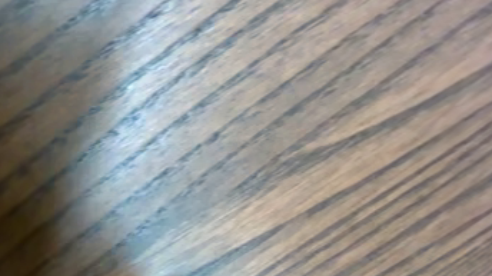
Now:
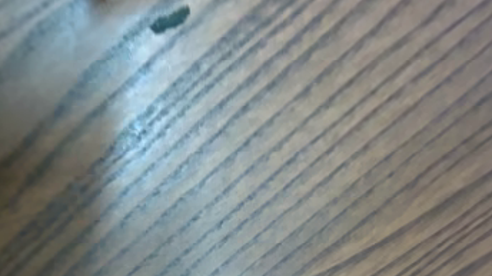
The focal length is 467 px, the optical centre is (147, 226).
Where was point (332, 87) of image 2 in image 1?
out of view
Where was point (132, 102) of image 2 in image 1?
out of view
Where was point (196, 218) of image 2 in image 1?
[157, 12]
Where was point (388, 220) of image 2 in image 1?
[444, 66]
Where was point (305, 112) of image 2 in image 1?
out of view
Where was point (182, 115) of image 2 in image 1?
out of view
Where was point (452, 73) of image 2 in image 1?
out of view
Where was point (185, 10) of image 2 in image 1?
out of view
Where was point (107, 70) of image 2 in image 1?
out of view
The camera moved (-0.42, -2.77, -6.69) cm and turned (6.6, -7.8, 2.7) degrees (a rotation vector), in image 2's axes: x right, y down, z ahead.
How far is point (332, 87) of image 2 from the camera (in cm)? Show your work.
In image 1: out of view, so can't triangulate
Depth by eye ≈ 15.6 cm
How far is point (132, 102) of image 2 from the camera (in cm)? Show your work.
In image 1: out of view, so can't triangulate
Depth by eye ≈ 14.6 cm
